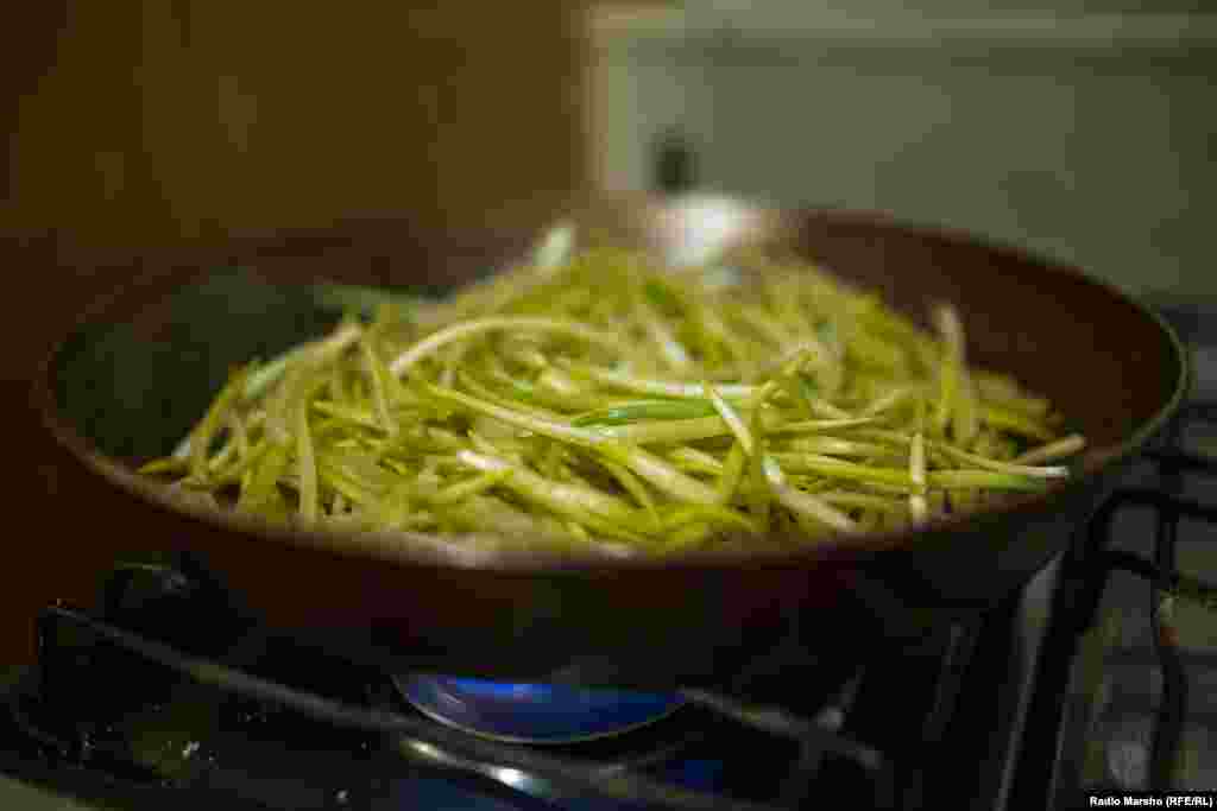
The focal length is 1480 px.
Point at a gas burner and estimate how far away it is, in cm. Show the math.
Position in the image: (535, 708)
Opposite edges: (403, 696), (675, 710)
Apparent size = √((675 − 403)² + (710 − 696)²) = 272 px
True size ≈ 6.9 cm
Distance = focal length × true size ÷ apparent size = 1480 × 6.9 ÷ 272 = 37.5 cm
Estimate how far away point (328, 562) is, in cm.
31.3
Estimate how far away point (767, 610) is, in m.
0.32
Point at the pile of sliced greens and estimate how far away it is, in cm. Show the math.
Position in the image: (623, 412)
Opposite edges: (142, 470), (1047, 405)
Apparent size = √((1047 − 142)² + (470 − 405)²) = 907 px
True size ≈ 25.9 cm
Distance = focal length × true size ÷ apparent size = 1480 × 25.9 ÷ 907 = 42.3 cm
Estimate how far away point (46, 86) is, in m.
0.46
